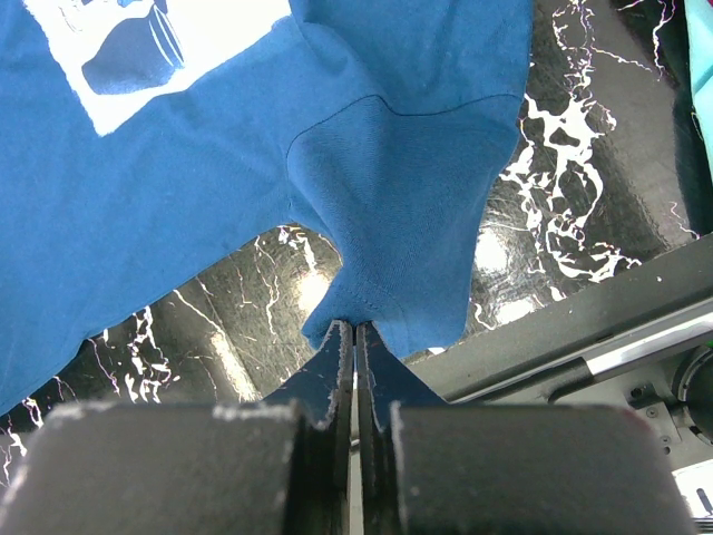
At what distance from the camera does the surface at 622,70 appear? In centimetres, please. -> 24.9
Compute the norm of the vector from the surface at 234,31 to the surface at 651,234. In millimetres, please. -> 296
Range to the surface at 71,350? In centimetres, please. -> 35.5
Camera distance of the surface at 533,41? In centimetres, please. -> 25.7
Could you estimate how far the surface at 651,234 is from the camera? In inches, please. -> 10.2
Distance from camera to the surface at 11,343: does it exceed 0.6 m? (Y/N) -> N.
